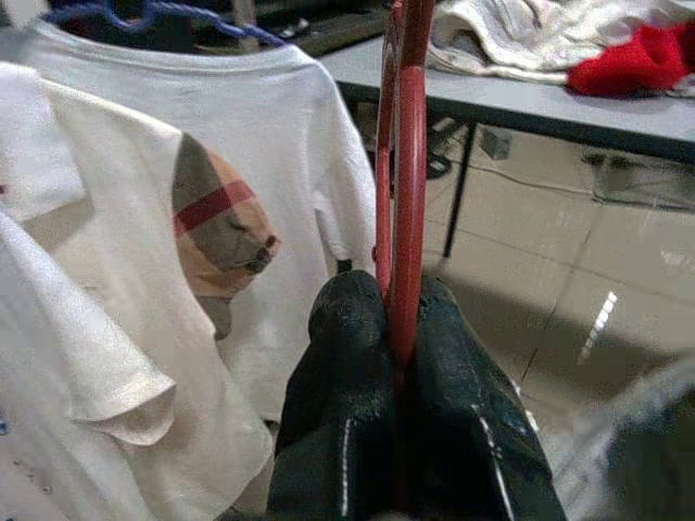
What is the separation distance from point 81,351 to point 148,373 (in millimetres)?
43

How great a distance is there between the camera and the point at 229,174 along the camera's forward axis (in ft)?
1.257

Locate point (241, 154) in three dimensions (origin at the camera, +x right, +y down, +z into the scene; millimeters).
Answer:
(-111, -107, 451)

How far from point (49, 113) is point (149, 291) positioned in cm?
17.0

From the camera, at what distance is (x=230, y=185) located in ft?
1.258

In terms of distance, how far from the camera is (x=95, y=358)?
0.261 m

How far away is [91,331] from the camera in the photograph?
0.259 meters

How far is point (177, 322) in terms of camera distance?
1.436ft

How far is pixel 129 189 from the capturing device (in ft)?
1.169

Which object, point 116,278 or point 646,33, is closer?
point 116,278

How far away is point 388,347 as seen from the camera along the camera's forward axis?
0.069 meters

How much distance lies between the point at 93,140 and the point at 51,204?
2.26 inches

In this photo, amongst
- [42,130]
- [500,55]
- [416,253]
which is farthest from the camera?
[500,55]

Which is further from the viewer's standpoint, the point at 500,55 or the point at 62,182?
the point at 500,55

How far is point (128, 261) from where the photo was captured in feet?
1.254

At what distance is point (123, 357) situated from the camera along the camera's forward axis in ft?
0.891

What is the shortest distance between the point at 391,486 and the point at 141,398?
26.2 centimetres

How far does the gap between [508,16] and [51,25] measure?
523 millimetres

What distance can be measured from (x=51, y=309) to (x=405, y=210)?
255 millimetres

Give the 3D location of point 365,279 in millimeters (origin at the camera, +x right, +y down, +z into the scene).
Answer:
(3, 4, 83)

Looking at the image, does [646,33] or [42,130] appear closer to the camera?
[42,130]

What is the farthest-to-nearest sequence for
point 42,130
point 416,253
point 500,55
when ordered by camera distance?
point 500,55 → point 42,130 → point 416,253

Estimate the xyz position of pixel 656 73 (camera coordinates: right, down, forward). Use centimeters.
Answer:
(32.1, -19.6, 46.3)
